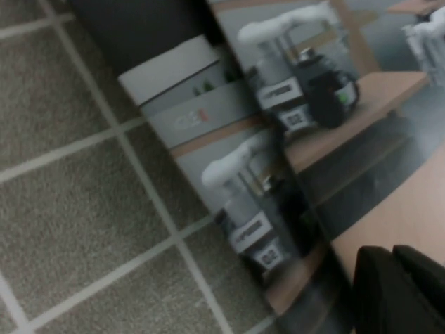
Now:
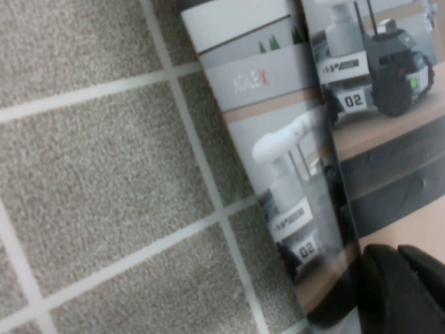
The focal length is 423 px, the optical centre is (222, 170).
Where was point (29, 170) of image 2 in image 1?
[7, 223]
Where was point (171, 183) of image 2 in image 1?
[128, 217]
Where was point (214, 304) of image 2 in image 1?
[178, 313]
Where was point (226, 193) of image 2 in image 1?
[178, 219]
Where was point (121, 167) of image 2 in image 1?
[83, 211]
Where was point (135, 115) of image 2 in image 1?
[90, 168]
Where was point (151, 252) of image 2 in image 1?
[116, 276]
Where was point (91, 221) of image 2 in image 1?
[61, 257]
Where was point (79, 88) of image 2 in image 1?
[41, 154]
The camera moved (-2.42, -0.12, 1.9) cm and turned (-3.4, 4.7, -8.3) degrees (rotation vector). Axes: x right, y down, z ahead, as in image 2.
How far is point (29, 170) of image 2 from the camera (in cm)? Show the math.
Same point in image 1: (7, 223)
Lens distortion: small
Without the rotation = (7, 223) rotated by (3.4, -4.7, 8.3) degrees = (-42, 164)
Shift in x = -42 − 29 = -71 px
Pixels from centre = -42 − 222 = -264 px
Depth = (focal length × move right − pixels from centre × move ahead) ÷ shift = (423 × (-2.42) − (-264) × 1.9) ÷ (-71) = (-1023.66 − (-501.6)) ÷ (-71) = -522.06 ÷ (-71) = 7.4 cm
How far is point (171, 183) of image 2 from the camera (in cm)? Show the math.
Same point in image 1: (128, 217)
Lens distortion: small
Without the rotation = (128, 217) rotated by (3.4, -4.7, 8.3) degrees = (87, 176)
Shift in x = 87 − 171 = -84 px
Pixels from centre = 87 − 222 = -135 px
Depth = (focal length × move right − pixels from centre × move ahead) ÷ shift = (423 × (-2.42) − (-135) × 1.9) ÷ (-84) = (-1023.66 − (-256.5)) ÷ (-84) = -767.16 ÷ (-84) = 9.1 cm
